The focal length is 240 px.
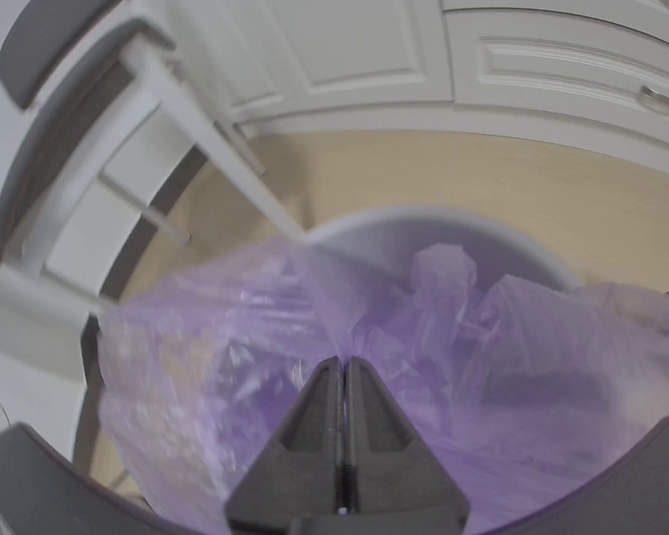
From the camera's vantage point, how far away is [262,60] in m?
0.447

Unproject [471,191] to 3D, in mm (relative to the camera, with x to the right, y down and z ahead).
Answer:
(247, -131, 373)

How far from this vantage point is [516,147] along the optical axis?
36.0 centimetres

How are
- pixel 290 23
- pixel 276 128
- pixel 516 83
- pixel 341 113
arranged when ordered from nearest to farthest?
pixel 516 83, pixel 290 23, pixel 341 113, pixel 276 128

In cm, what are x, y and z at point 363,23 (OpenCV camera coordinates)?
(5.0, -43.1, 28.7)

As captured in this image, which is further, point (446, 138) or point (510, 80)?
point (446, 138)

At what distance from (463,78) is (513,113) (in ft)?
0.395

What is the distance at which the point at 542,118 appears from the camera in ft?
0.960

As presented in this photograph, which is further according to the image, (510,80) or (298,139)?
(298,139)

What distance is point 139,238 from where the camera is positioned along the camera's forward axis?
79.0 cm

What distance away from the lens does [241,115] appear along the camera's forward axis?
2.283 feet

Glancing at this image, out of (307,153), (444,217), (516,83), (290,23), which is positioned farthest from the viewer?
(307,153)

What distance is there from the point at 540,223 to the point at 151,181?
1.199 meters

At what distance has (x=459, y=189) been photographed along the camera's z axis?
0.384 metres

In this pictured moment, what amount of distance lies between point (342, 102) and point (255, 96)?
300mm

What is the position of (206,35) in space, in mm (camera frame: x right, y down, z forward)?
(-357, -609, 405)

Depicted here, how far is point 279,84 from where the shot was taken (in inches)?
20.11

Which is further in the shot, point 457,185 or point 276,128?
point 276,128

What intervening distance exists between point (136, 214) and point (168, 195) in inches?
6.04

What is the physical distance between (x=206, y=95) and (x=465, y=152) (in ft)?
1.989

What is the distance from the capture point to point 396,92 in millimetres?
406

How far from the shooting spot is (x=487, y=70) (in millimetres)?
270

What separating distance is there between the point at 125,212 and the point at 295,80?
79.6cm
